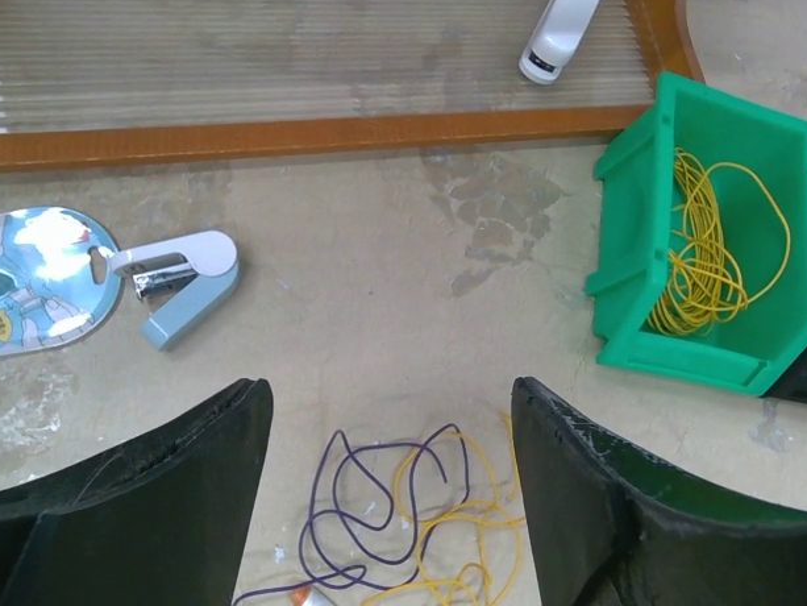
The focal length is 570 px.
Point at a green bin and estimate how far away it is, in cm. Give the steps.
Position in the image: (703, 121)
Endpoints: (699, 382), (722, 94)
Size in the image = sqrt((722 - 699)^2 + (382 - 94)^2) = 289 px
True size ≈ 18.4 cm
Depth = focal length * true size / size in the image = 570 * 18.4 / 289 = 36.3 cm
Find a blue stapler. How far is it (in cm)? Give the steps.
Position in the image: (187, 264)
Endpoints: (149, 297), (237, 251)
Size in the image = sqrt((237 - 149)^2 + (297 - 251)^2) = 99 px
True size ≈ 5.7 cm
Depth = focal length * true size / size in the image = 570 * 5.7 / 99 = 32.8 cm
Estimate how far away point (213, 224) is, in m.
0.34
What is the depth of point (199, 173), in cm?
34.4
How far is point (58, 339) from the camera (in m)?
0.30
